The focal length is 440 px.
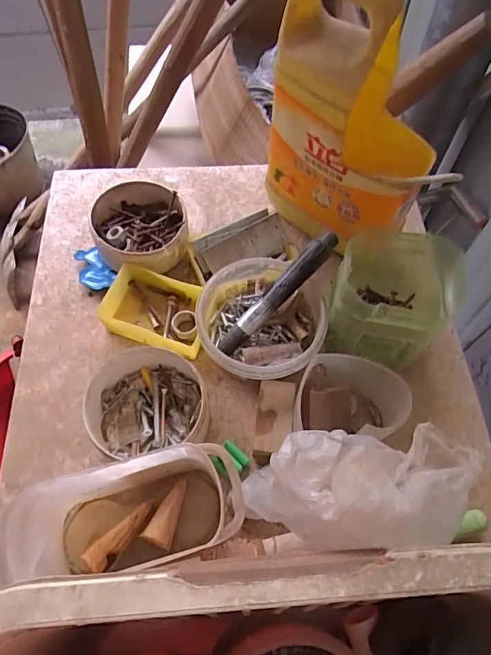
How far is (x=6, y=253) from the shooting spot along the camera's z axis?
4.508 feet

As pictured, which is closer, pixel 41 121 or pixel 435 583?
pixel 435 583

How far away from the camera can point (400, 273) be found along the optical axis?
1.267 feet

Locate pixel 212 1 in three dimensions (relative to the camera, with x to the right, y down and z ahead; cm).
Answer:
(-4.8, -48.1, 65.6)

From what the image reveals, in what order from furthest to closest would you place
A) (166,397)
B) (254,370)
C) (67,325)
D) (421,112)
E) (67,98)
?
(67,98) → (421,112) → (67,325) → (166,397) → (254,370)

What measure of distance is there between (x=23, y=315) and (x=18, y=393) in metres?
1.20

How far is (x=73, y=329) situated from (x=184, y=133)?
2.909 feet

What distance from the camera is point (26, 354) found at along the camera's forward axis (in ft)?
1.34

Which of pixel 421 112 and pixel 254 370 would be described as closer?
pixel 254 370

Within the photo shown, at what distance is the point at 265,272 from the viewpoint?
16.49 inches

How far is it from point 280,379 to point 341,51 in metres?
0.25

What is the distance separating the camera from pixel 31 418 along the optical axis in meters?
0.39

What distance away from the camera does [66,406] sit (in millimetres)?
390

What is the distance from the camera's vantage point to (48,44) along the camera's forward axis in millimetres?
1592

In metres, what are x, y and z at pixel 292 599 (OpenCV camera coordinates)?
(0.020, 0.119, 0.192)

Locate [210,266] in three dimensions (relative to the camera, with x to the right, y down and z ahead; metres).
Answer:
(-0.034, -0.060, 0.430)

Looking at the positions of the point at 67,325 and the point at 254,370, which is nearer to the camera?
the point at 254,370

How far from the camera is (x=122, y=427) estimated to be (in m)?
0.38

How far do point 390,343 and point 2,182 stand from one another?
1.51 metres

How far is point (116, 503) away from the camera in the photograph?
14.07 inches

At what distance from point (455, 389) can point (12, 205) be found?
5.223 feet

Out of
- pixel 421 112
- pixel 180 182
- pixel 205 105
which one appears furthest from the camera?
pixel 205 105

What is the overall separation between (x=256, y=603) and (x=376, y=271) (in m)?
0.28
